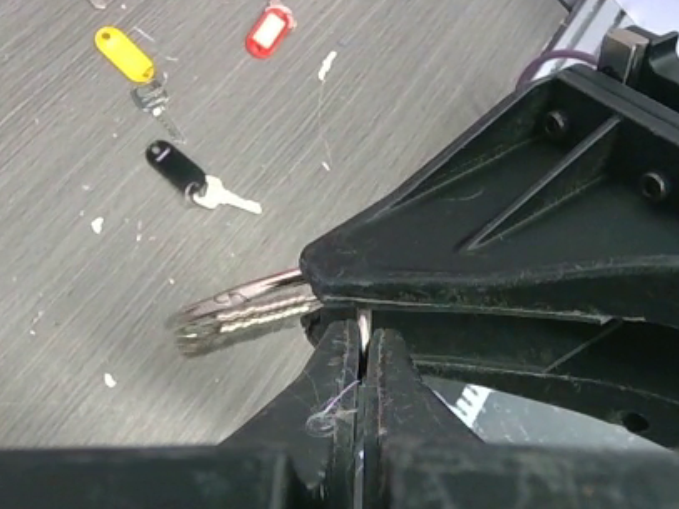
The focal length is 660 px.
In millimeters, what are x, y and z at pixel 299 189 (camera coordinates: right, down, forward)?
(-32, -52, 528)

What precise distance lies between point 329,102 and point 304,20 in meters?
0.075

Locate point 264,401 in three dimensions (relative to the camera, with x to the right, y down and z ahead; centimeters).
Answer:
(-5.5, 10.8, 48.2)

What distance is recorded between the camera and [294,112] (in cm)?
54.1

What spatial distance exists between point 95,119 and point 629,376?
424 mm

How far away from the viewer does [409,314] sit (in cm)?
15.4

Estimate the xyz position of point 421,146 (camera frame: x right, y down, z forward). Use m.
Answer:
(0.074, -0.098, 0.588)

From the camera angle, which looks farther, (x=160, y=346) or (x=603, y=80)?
(x=160, y=346)

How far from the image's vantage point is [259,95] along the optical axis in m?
0.531

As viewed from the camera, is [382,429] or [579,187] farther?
[579,187]

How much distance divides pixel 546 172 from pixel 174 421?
1.203 feet

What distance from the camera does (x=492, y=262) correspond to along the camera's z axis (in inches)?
5.39

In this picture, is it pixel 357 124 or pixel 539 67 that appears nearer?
pixel 357 124

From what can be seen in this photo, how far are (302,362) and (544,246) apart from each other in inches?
14.94

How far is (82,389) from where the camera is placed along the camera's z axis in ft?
1.424

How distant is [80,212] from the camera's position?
17.96 inches

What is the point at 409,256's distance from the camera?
0.464 ft

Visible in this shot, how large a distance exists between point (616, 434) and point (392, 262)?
0.558m

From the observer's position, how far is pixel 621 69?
153 millimetres

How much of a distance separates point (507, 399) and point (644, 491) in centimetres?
56.4

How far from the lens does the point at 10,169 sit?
1.454 feet

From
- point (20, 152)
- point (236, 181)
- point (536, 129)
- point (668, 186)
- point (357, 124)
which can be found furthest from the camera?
point (357, 124)

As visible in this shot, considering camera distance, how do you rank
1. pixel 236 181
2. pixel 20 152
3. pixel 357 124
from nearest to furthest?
pixel 20 152
pixel 236 181
pixel 357 124
